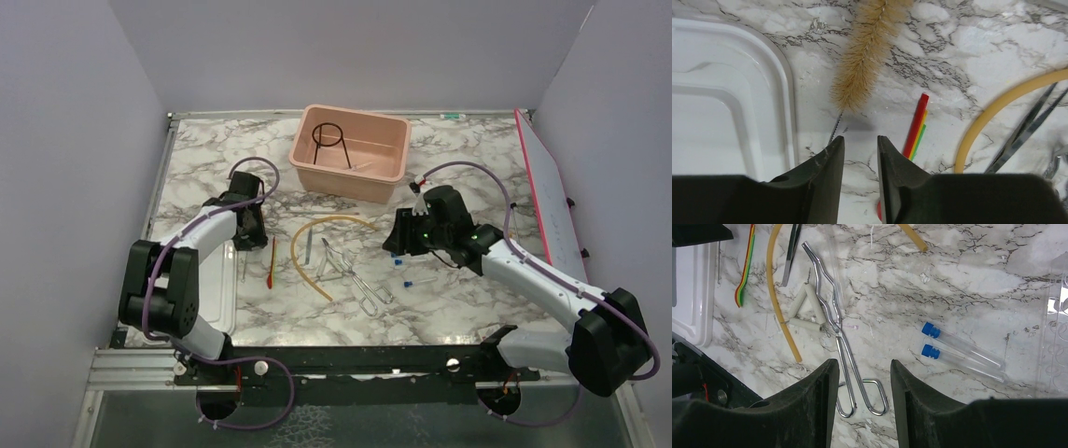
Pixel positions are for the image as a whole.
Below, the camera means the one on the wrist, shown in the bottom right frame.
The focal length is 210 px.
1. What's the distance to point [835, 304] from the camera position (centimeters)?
27.3
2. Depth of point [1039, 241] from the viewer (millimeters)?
177
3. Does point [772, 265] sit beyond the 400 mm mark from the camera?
no
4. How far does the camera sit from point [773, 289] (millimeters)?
320
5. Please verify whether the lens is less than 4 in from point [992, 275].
no
